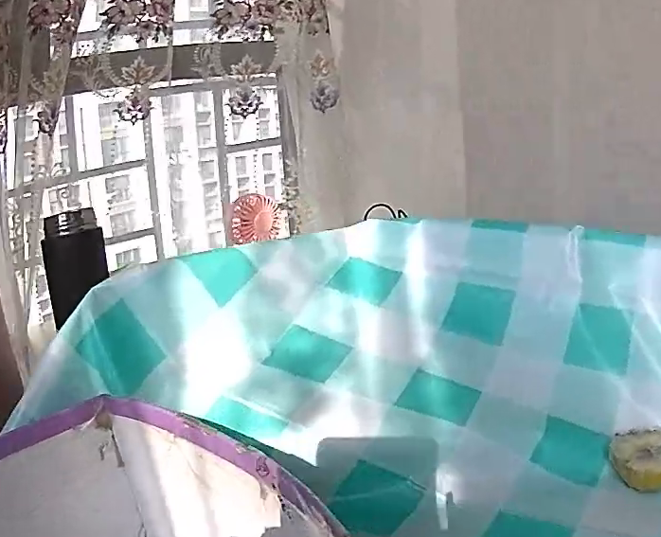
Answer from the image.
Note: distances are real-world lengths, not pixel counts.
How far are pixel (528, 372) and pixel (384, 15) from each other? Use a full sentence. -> The distance separating pixel (528, 372) and pixel (384, 15) is roughly 84.1 centimetres.
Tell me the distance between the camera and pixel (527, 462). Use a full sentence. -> Pixel (527, 462) has a depth from the camera of 40.2 centimetres.
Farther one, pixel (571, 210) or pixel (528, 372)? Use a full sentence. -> In terms of distance to the camera, between pixel (571, 210) and pixel (528, 372) the larger belongs to pixel (571, 210).
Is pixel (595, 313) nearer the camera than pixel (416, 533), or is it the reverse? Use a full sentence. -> Between pixel (595, 313) and pixel (416, 533), the one that comes first in depth is pixel (416, 533).
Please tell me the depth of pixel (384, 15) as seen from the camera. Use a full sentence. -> The distance between the lens and pixel (384, 15) is 107.0 centimetres.
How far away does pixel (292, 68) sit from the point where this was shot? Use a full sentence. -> The range from the camera to pixel (292, 68) is 123.7 centimetres.
